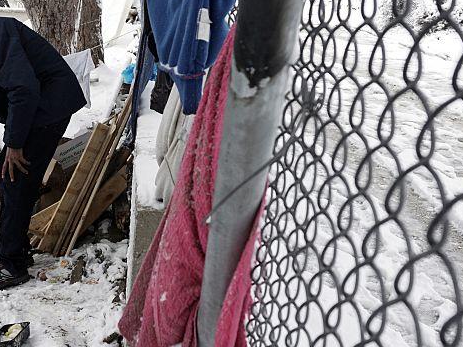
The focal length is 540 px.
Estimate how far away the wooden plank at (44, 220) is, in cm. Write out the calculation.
Edge pixels: (58, 200), (40, 235)
Real span ≈ 30.3 cm
Apparent span = √((58 − 40)² + (235 − 200)²) = 39 px
Distance = focal length × real span / apparent span = 540 × 30.3 / 39 = 419.5 cm
